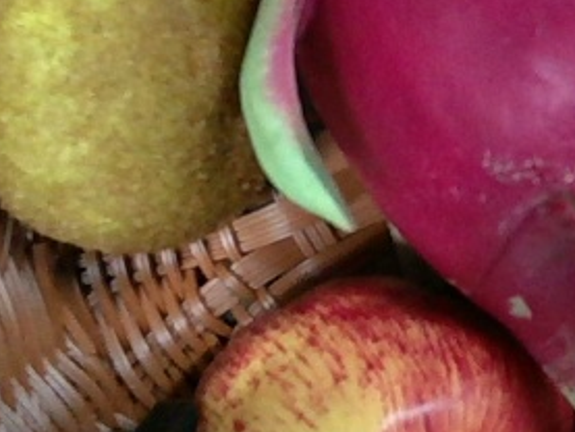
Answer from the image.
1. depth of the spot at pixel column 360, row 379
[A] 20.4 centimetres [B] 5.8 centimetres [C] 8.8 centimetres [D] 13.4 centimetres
D
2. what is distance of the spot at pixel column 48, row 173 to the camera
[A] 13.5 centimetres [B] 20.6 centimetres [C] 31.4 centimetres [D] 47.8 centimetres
A
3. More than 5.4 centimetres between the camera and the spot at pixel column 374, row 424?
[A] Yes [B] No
A
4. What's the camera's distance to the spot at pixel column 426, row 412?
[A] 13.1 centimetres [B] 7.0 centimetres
A
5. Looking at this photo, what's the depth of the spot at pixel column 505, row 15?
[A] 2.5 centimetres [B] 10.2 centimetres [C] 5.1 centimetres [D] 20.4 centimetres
B
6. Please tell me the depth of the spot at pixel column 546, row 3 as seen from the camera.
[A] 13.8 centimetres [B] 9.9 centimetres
B
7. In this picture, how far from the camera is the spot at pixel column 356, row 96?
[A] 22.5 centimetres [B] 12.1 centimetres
B
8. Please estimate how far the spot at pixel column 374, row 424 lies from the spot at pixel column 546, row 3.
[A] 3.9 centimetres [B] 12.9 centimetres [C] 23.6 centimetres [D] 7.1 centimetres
D
